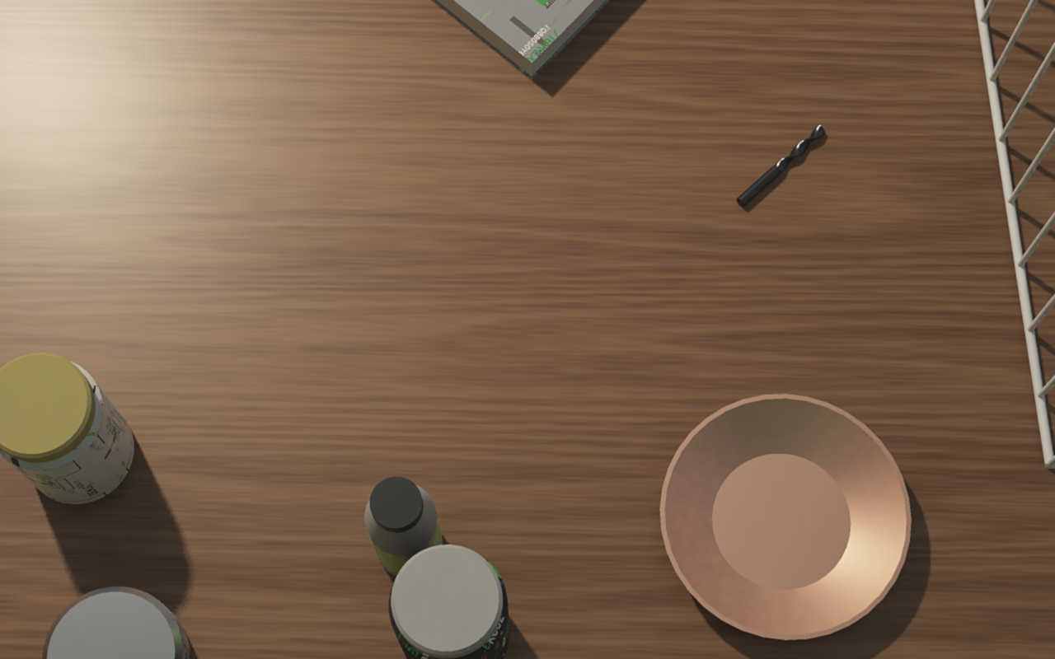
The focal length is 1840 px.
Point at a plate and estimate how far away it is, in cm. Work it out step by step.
Location: (785, 516)
Edge pixels: (696, 427), (874, 606)
Size in the image = sqrt((874 - 696)**2 + (606 - 427)**2) = 252 px
Actual size ~ 15.5 cm
Depth = focal length * actual size / size in the image = 1840 * 15.5 / 252 = 113.2 cm
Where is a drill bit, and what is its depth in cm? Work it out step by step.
Location: (778, 168)
Edge pixels: (738, 204), (823, 128)
Size in the image = sqrt((823 - 738)**2 + (204 - 128)**2) = 114 px
Actual size ~ 8.1 cm
Depth = focal length * actual size / size in the image = 1840 * 8.1 / 114 = 130.7 cm
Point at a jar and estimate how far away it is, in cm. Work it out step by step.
Location: (450, 606)
Edge pixels: (389, 601), (507, 601)
Size in the image = 507 - 389 = 118 px
Actual size ~ 6.6 cm
Depth = focal length * actual size / size in the image = 1840 * 6.6 / 118 = 102.9 cm
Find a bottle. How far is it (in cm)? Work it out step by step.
Location: (400, 522)
Edge pixels: (371, 540), (431, 498)
Size in the image = sqrt((431 - 371)**2 + (540 - 498)**2) = 73 px
Actual size ~ 4.3 cm
Depth = focal length * actual size / size in the image = 1840 * 4.3 / 73 = 108.4 cm
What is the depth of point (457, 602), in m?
1.026
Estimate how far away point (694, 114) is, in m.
1.257
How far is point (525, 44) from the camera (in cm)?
124.5
